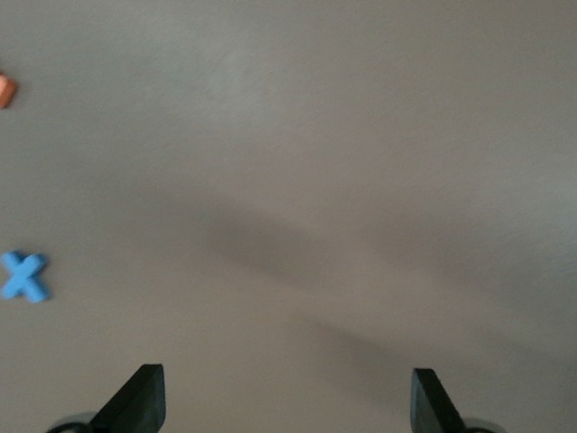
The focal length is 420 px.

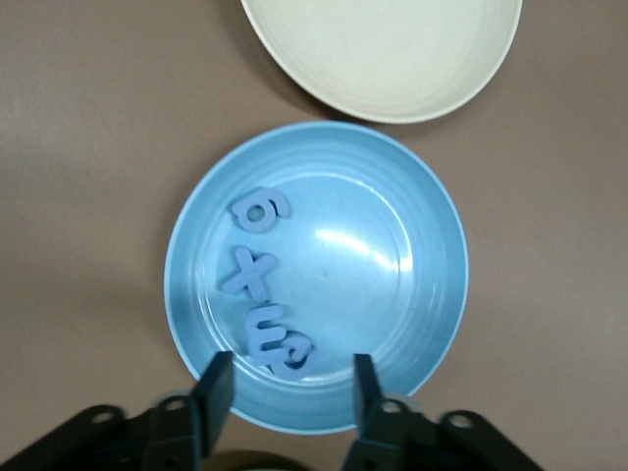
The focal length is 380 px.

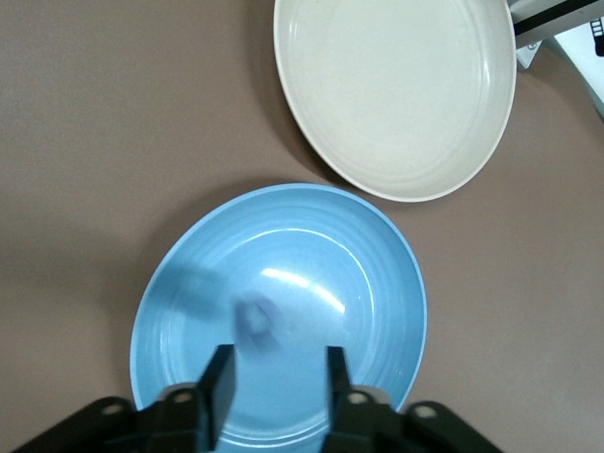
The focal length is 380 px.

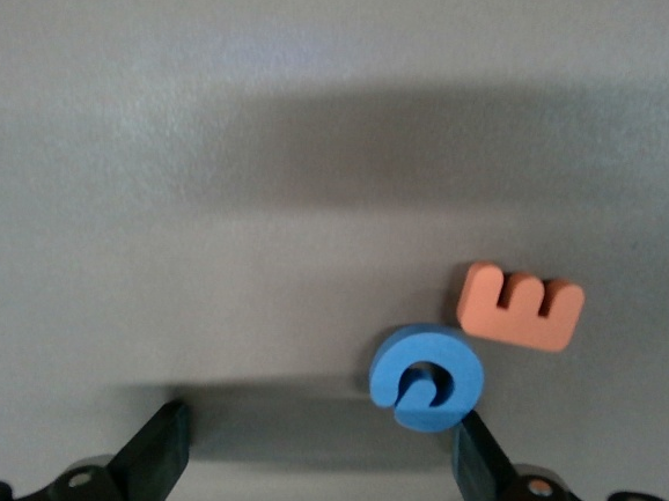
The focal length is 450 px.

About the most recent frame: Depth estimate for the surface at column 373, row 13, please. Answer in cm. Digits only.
11.6
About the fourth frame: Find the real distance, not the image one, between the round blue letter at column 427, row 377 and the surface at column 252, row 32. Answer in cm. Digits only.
10.9
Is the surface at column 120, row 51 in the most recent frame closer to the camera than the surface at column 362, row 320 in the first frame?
Yep
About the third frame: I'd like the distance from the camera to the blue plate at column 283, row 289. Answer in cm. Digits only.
25.6
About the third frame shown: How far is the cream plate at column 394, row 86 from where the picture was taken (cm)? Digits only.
28.0
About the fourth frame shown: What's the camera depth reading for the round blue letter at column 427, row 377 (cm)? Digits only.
13.4
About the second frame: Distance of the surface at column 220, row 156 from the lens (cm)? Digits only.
24.3
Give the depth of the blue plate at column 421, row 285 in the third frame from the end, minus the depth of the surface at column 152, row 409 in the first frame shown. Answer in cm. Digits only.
13.3
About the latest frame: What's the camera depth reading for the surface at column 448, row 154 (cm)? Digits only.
12.3
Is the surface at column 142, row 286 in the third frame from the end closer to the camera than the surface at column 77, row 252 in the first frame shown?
Yep
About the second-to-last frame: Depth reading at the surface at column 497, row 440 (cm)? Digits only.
35.8
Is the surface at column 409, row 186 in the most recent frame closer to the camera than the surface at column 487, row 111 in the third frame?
Yep
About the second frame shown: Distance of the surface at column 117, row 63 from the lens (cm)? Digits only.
22.5
